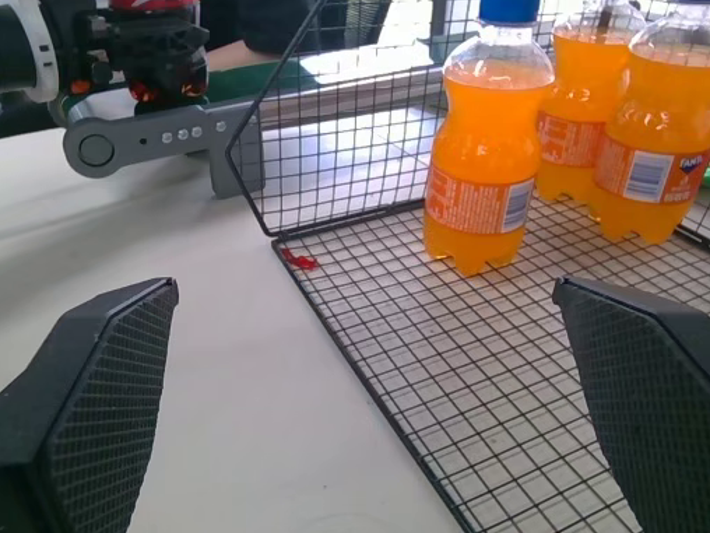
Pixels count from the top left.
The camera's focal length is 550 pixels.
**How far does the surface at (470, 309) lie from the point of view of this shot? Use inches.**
12.9 in

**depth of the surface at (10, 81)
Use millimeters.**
317 mm

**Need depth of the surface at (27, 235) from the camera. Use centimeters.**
39.1 cm

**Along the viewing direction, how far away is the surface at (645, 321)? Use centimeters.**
7.8 cm

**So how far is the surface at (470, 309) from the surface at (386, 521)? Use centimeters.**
14.1 cm

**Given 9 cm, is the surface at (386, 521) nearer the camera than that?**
no

